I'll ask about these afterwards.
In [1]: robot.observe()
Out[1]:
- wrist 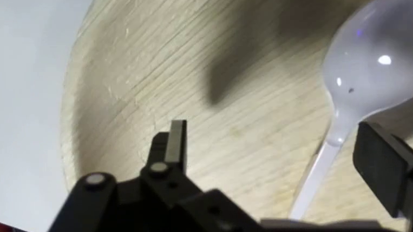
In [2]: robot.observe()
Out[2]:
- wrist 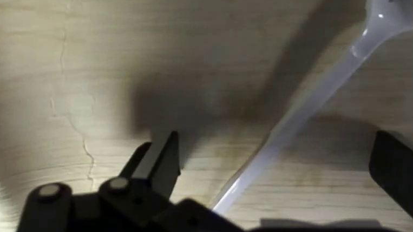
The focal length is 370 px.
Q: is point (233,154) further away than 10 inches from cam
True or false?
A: False.
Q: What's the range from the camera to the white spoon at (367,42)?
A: Roughly 5.6 inches.
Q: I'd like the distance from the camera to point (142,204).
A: Roughly 4.1 inches.
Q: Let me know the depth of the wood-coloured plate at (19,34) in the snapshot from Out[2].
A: Roughly 5.6 inches.
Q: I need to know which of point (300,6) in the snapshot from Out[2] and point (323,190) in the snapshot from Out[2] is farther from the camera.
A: Point (323,190) in the snapshot from Out[2].
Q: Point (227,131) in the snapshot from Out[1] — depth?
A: Roughly 7.3 inches.
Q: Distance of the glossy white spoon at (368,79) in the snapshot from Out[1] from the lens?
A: Roughly 5.9 inches.
